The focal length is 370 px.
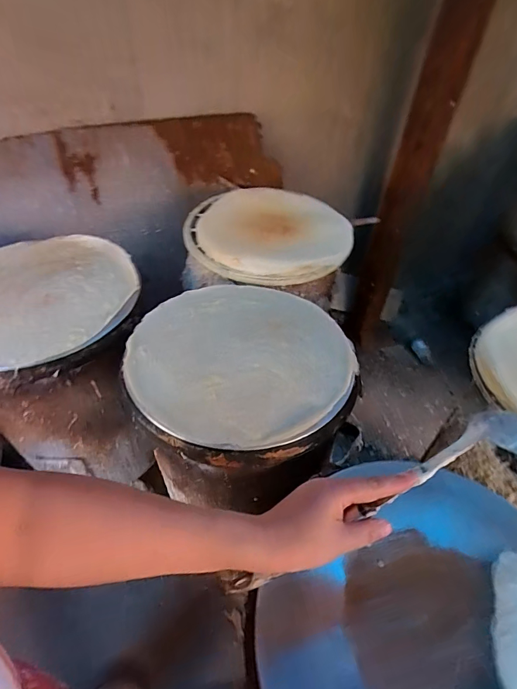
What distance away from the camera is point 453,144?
5.257 ft

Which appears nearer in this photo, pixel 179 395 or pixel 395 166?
pixel 179 395

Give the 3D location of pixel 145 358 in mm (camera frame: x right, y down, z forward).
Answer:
(-181, 22, 600)

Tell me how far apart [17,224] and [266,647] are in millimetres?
1117

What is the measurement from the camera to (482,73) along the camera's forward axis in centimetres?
136.5

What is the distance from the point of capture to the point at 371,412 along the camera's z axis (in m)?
1.515

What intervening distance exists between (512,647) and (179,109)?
163.0 centimetres

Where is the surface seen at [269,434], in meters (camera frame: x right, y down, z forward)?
(0.015, 0.122, 0.508)

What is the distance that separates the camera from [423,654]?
0.366m

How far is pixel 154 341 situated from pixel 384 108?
134.7cm

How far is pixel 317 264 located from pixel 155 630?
1055 mm

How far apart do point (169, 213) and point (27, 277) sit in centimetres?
48.9

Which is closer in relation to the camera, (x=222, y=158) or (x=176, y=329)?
(x=176, y=329)

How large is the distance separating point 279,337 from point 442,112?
1054 mm

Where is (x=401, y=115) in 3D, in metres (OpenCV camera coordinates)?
(0.551, -0.882, 1.442)

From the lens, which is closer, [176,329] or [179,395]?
[179,395]

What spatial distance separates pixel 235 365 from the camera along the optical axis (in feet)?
1.929

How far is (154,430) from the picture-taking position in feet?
1.716

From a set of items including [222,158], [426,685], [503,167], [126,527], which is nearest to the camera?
[126,527]

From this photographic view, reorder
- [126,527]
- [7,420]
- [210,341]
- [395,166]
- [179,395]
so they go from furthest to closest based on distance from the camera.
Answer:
[395,166] > [7,420] > [210,341] > [179,395] > [126,527]

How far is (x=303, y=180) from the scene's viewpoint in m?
1.476

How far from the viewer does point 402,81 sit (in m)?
1.341

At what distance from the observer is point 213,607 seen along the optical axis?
1.037 metres
